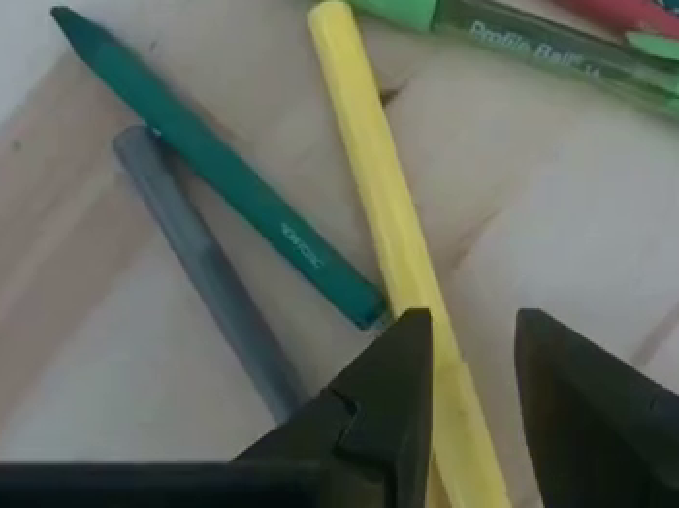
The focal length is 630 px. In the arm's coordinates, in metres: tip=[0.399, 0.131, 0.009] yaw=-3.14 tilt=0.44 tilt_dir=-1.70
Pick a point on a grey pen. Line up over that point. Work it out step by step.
Grey pen: pixel (138, 152)
Where the gripper would land: (461, 325)
Offset right in the image ≈ -0.065 m
Offset up in the image ≈ 0.034 m
Image right, in the arm's axes = (cos(yaw), sin(yaw)) = (cos(-3.14), sin(-3.14)) = (-1.000, -0.002)
Image up, in the arm's axes = (-sin(yaw), cos(yaw)) = (0.002, -1.000)
Move = offset right * image right + offset up * image up = -0.065 * (-1.000, -0.002) + 0.034 * (0.002, -1.000) = (0.065, -0.034) m
Target = tip + move = (0.399, 0.131) + (0.065, -0.034) = (0.464, 0.097) m
Length of the move = sqrt(0.065^2 + (-0.034)^2) = 0.073 m
Lined up before the move (within 0.02 m)? 0.073 >= 0.02, so no
